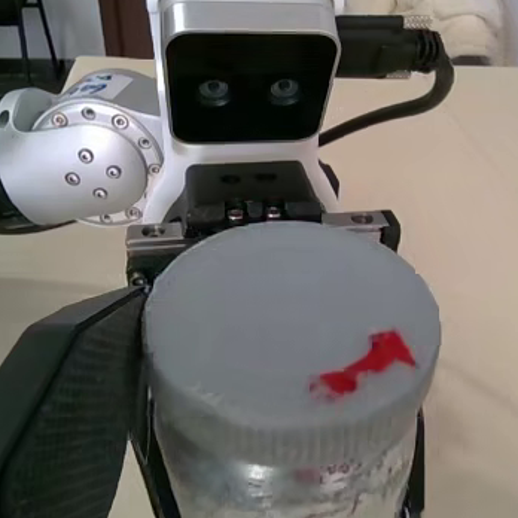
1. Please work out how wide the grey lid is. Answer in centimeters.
4.3 cm
